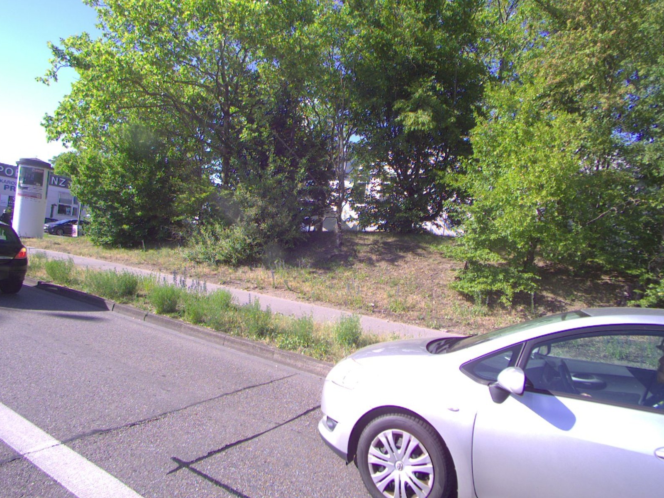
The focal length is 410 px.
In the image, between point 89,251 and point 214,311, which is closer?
point 214,311

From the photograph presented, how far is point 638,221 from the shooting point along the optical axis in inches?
375

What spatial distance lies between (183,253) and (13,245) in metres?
7.55

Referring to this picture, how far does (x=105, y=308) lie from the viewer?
8.03 metres

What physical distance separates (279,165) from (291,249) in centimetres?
307

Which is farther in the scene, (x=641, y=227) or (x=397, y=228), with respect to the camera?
(x=397, y=228)

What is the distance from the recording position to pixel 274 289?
1166 centimetres

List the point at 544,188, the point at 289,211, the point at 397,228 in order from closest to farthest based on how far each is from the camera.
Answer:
the point at 544,188
the point at 289,211
the point at 397,228

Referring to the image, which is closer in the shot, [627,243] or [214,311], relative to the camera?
[214,311]

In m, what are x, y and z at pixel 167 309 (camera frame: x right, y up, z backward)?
(-3.08, -1.09, -7.56)

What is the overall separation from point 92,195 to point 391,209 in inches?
497

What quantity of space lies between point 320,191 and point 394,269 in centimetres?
574

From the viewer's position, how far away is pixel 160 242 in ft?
57.7

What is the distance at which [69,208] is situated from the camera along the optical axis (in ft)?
198

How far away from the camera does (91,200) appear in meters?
17.4

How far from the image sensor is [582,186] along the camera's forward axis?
9.81 m

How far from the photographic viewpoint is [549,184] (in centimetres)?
865

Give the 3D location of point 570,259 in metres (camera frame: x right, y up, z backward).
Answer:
(5.80, -0.25, -10.15)

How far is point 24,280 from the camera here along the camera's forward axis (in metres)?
7.81

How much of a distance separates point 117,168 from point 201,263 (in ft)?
18.6

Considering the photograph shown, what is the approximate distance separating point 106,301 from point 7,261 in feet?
5.99

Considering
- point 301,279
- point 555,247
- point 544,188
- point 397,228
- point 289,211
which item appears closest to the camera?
point 555,247

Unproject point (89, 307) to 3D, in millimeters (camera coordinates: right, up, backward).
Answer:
(-4877, -1130, -8085)
